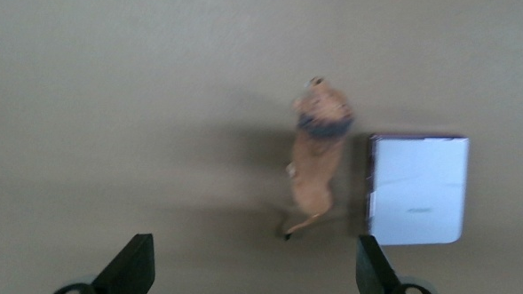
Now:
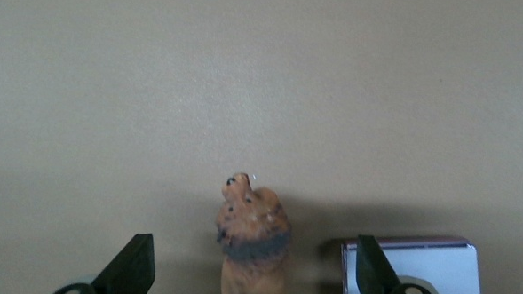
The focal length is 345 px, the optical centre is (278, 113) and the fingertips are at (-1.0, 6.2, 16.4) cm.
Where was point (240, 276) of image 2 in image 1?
[316, 149]
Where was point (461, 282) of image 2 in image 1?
[450, 165]
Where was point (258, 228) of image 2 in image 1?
[340, 114]
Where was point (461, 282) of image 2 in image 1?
[450, 164]
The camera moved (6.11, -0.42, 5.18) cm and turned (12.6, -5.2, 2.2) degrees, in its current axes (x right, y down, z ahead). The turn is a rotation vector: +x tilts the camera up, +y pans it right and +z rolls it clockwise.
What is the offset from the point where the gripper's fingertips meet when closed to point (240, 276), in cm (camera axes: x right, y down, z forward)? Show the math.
Match in image 1: (316, 149)
Lens distortion: small
Without the rotation = (316, 149) rotated by (-12.6, 5.2, -2.2) degrees = (354, 228)
Parallax in x = 354 - 240 = 114 px
Pixels from centre = 354 - 278 = 76 px
Depth = (focal length × move right - pixels from centre × move ahead) / parallax = (345 × 6.11 - 76 × 5.18) / 114 = (2107.95 - 393.68) / 114 = 1714.27 / 114 = 15.0 cm
Right of the camera = (x - centre x) × depth / focal length = (240 - 278) × 15.0 / 345 = -1.7 cm
Down from the camera = (y - centre y) × depth / focal length = (276 - 113) × 15.0 / 345 = 7.1 cm
Offset = (right, down, depth) - fingertips = (-1.7, 7.1, 15.0) - (-1.0, 6.2, 16.4) = (-0.7, 0.9, -1.4) cm
Is that point where the fingertips would close? yes
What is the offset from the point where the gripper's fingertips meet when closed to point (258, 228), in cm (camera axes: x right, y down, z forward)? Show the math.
Match in image 1: (340, 114)
Lens distortion: small
Without the rotation = (340, 114) rotated by (-12.6, 5.2, -2.2) degrees = (377, 189)
Parallax in x = 377 - 258 = 119 px
Pixels from centre = 377 - 278 = 99 px
Depth = (focal length × move right - pixels from centre × move ahead) / parallax = (345 × 6.11 - 99 × 5.18) / 119 = (2107.95 - 512.82) / 119 = 1595.13 / 119 = 13.4 cm
Right of the camera = (x - centre x) × depth / focal length = (258 - 278) × 13.4 / 345 = -0.8 cm
Down from the camera = (y - centre y) × depth / focal length = (228 - 113) × 13.4 / 345 = 4.5 cm
Offset = (right, down, depth) - fingertips = (-0.8, 4.5, 13.4) - (-1.0, 6.2, 16.4) = (0.2, -1.7, -3.0) cm
Is that point where the fingertips would close? no
